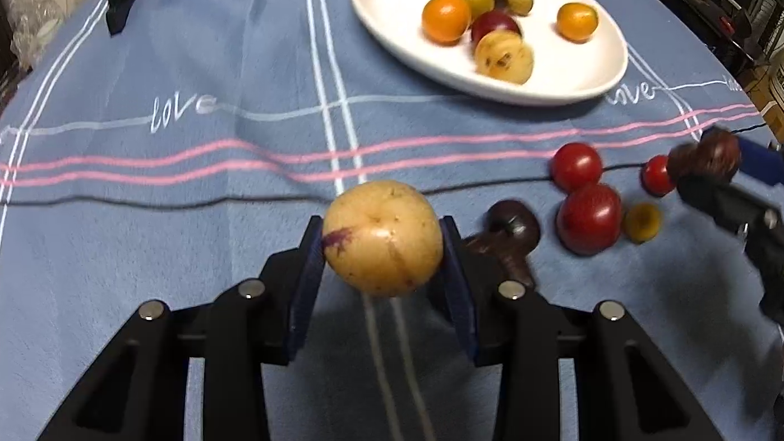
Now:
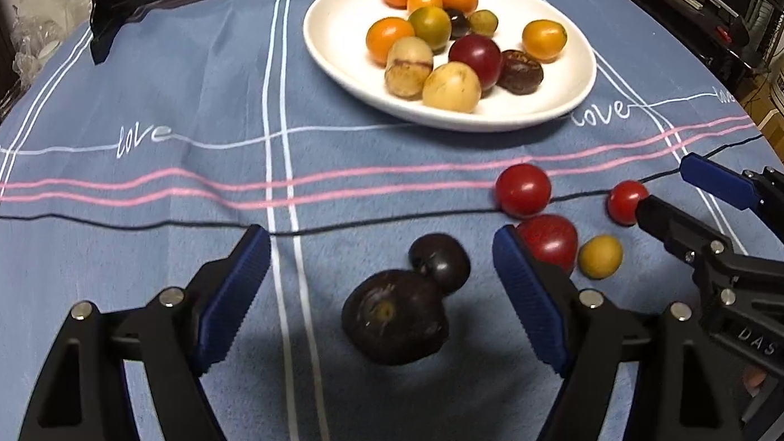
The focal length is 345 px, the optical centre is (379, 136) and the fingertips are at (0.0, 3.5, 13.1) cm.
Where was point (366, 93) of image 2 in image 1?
[427, 64]
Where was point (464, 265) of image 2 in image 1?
[537, 229]
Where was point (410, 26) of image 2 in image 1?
[464, 1]
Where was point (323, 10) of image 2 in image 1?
out of view
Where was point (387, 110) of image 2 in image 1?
[446, 81]
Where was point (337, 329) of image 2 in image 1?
[423, 294]
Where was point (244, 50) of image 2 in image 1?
[283, 18]
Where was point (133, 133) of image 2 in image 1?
[172, 104]
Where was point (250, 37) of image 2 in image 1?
[287, 6]
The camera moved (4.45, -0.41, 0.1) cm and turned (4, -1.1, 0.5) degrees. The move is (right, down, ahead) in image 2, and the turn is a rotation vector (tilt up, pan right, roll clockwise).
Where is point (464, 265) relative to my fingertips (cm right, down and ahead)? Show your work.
Match in image 1: (537, 229)
Lens distortion: too large to triangulate
Depth by eye ≈ 15.1 cm
Right of the camera ≈ 4.0 cm
Down from the camera ≈ 6.1 cm
From the fingertips = (right, down, depth) − fingertips = (4.0, 6.1, 15.1) − (0.0, 3.5, 13.1) = (4.0, 2.6, 2.0) cm
Would the fingertips close on that exact spot? no
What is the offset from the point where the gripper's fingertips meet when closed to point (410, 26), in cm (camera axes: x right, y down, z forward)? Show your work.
Match in image 1: (464, 1)
Lens distortion: too large to triangulate
Depth by eye ≈ 25.7 cm
Right of the camera ≈ 2.4 cm
Down from the camera ≈ -8.5 cm
From the fingertips = (right, down, depth) − fingertips = (2.4, -8.5, 25.7) − (0.0, 3.5, 13.1) = (2.4, -12.0, 12.6) cm
Would the fingertips close on that exact spot? no
